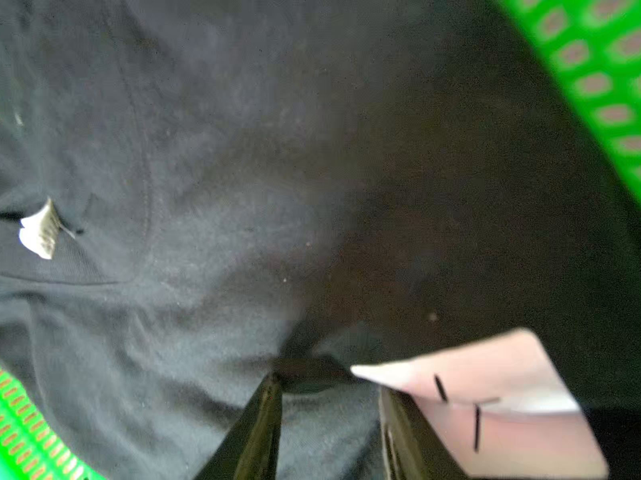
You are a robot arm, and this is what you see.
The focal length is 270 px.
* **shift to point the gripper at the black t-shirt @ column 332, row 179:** right: 1 millimetre, up: 65 millimetres
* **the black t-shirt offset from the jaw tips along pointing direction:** 20 millimetres
